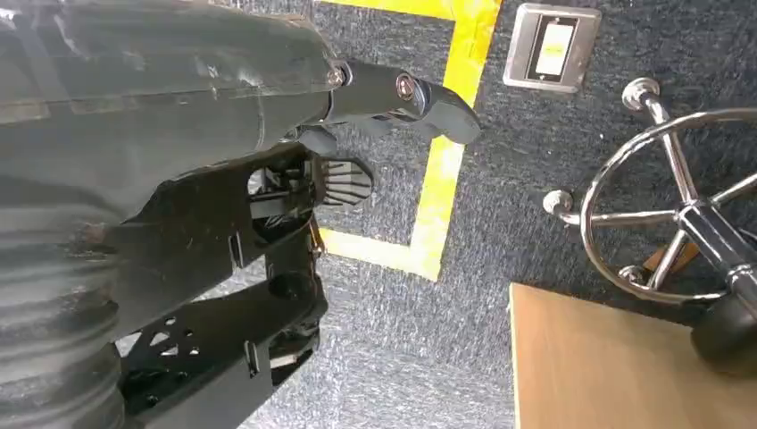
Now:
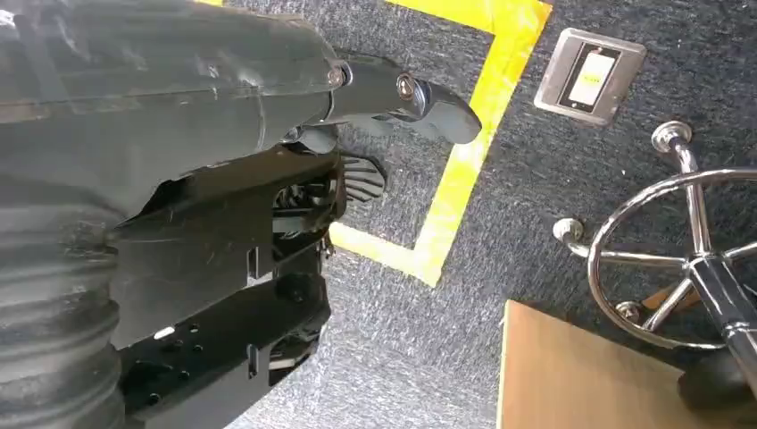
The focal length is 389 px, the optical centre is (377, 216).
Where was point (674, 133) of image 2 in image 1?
[642, 89]
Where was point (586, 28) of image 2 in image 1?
[540, 1]
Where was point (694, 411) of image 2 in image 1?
[713, 364]
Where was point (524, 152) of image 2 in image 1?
[502, 131]
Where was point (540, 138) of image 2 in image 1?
[515, 114]
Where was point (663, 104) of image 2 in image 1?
[627, 63]
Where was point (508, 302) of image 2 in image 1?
[511, 285]
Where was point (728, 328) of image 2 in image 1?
[731, 273]
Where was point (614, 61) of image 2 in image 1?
[573, 28]
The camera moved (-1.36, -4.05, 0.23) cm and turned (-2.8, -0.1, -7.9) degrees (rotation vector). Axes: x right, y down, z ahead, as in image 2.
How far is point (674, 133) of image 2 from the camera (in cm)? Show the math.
In image 1: (642, 89)
Lens distortion: small
Without the rotation = (642, 89) rotated by (2.8, 0.1, 7.9) degrees = (664, 106)
Parallax in y = 106 − 133 = -27 px
Pixels from centre = 106 − 216 = -110 px
Depth = (focal length × move down − pixels from centre × move ahead) ÷ parallax = (389 × (-4.05) − (-110) × 0.23) ÷ (-27) = (-1575.45 − (-25.3)) ÷ (-27) = -1550.15 ÷ (-27) = 57.4 cm
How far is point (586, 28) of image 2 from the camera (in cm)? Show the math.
In image 1: (540, 1)
Lens distortion: small
Without the rotation = (540, 1) rotated by (2.8, 0.1, 7.9) degrees = (575, 1)
Parallax in y = 1 − 28 = -27 px
Pixels from centre = 1 − 216 = -215 px
Depth = (focal length × move down − pixels from centre × move ahead) ÷ parallax = (389 × (-4.05) − (-215) × 0.23) ÷ (-27) = (-1575.45 − (-49.45)) ÷ (-27) = -1526 ÷ (-27) = 56.5 cm
